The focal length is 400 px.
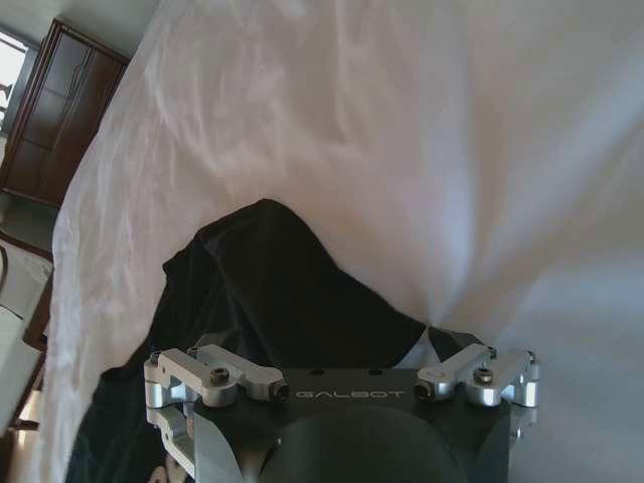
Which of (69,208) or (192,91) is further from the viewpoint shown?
(69,208)

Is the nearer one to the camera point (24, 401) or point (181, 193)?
point (181, 193)

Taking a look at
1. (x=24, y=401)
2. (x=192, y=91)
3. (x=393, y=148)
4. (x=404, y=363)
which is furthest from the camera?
(x=24, y=401)

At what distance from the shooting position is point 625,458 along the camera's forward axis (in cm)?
13.5

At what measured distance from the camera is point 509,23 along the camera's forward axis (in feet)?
0.65

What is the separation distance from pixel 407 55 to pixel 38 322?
1.81m

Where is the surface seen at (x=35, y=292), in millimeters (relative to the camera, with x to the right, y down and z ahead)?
(-2239, 381, 3093)

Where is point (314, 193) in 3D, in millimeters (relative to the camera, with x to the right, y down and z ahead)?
(-3, -38, 296)

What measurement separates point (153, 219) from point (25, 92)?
8.154 feet

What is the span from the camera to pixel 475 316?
18.6 cm

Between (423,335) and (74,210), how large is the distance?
118.8 cm

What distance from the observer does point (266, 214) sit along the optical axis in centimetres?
33.0

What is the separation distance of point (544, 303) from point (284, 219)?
0.20 meters

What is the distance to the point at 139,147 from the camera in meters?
0.75

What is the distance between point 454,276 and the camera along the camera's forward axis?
19.8 centimetres

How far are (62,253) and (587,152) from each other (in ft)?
4.29

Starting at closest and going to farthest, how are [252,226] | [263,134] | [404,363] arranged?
[404,363] → [252,226] → [263,134]

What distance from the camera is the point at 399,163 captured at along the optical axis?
23.8 cm

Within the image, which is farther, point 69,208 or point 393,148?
point 69,208

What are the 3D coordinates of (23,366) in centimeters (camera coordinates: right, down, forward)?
(-216.0, 90.0, 286.2)

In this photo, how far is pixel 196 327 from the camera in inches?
14.90

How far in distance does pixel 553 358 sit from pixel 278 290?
0.582 ft

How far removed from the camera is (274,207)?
1.070 ft
